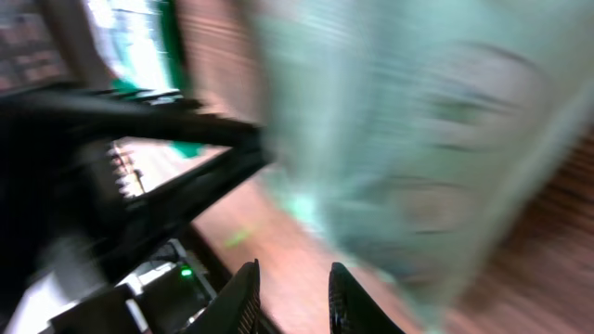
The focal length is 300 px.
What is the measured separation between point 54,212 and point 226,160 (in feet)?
0.187

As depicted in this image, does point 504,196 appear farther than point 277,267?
No

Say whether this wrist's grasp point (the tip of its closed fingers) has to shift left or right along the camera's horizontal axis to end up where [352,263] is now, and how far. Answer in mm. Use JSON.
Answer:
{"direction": "right", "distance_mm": 25}

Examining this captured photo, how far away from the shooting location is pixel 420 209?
0.280 feet

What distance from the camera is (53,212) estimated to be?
0.084m

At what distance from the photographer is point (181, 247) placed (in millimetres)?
365

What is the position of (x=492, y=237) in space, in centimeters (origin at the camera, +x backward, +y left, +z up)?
(-7.3, -4.9, -1.8)

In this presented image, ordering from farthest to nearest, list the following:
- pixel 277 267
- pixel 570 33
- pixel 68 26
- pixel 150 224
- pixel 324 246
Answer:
1. pixel 68 26
2. pixel 277 267
3. pixel 324 246
4. pixel 150 224
5. pixel 570 33

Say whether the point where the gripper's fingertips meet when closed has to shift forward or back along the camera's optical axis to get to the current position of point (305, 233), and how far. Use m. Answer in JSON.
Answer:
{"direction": "forward", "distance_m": 0.056}

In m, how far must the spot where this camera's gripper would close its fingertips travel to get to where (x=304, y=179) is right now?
0.044

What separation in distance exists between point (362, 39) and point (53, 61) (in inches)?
15.24

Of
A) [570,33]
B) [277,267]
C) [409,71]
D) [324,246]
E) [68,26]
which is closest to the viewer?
[570,33]

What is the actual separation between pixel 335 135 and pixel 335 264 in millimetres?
41

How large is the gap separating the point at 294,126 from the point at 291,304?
6.22 inches

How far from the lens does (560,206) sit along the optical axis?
6.0cm

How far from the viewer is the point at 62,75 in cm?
33.6

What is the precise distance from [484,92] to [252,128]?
83 millimetres

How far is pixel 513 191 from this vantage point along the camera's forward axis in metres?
0.065

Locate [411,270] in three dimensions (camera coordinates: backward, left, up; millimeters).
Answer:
(-100, -39, -35)

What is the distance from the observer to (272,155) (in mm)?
142

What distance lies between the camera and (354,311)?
6.3 centimetres

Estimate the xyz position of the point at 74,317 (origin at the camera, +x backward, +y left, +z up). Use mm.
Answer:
(-283, 209, -144)

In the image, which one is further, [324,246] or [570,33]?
[324,246]

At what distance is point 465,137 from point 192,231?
1.191ft

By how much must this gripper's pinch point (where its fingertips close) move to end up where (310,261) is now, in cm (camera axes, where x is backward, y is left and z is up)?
(-6.7, -0.9, -1.6)

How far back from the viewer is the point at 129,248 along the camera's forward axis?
99mm

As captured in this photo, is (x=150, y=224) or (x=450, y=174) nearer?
(x=450, y=174)
